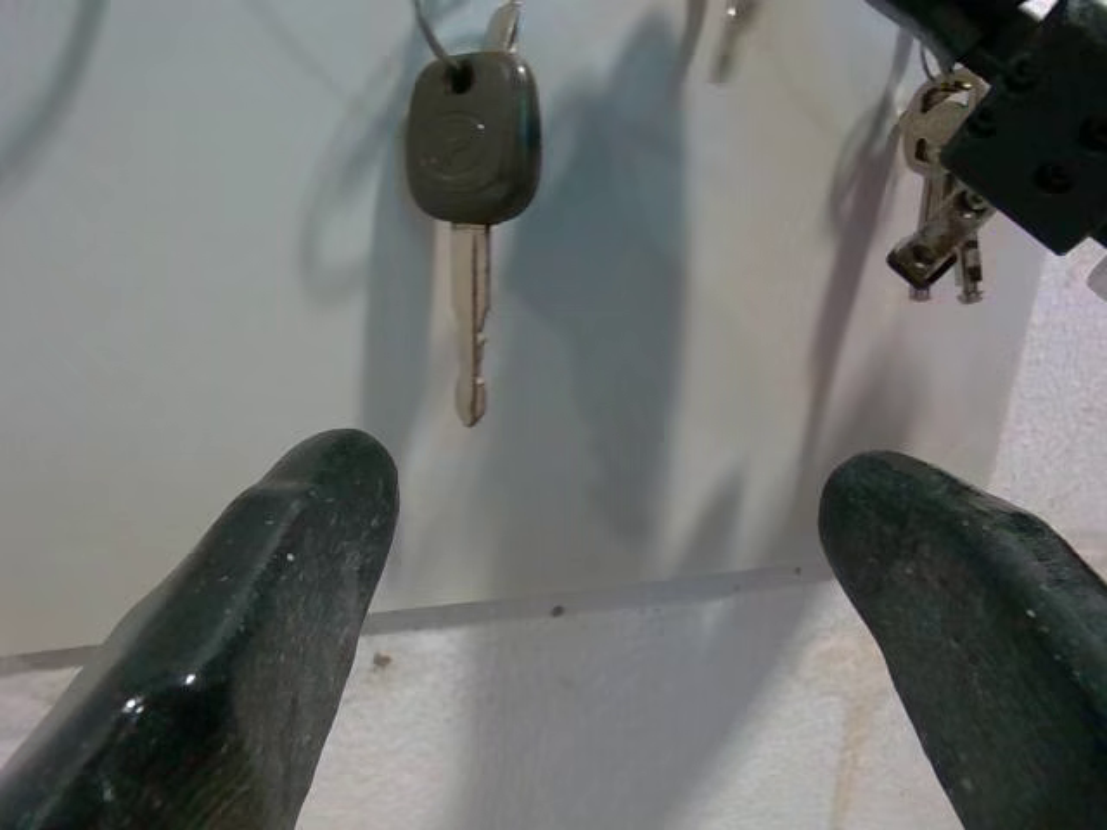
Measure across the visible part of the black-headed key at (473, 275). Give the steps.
Real span ~ 8.1 cm
Endpoints: (473, 51), (473, 424)
Apparent span = 424 - 51 = 373 px
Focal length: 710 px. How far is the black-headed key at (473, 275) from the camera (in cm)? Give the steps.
Depth = focal length * real span / apparent span = 710 * 8.1 / 373 = 15.4 cm
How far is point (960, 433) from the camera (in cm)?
22.1
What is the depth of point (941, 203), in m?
0.183
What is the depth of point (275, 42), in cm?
13.8
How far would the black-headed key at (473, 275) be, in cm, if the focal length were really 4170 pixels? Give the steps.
Depth = focal length * real span / apparent span = 4170 * 8.1 / 373 = 90.6 cm
